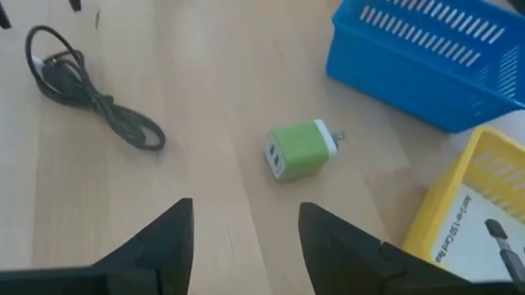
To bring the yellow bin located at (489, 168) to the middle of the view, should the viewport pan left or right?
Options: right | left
right
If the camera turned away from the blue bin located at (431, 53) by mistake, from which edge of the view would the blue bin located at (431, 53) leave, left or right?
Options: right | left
right
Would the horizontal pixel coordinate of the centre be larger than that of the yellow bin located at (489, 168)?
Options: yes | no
no
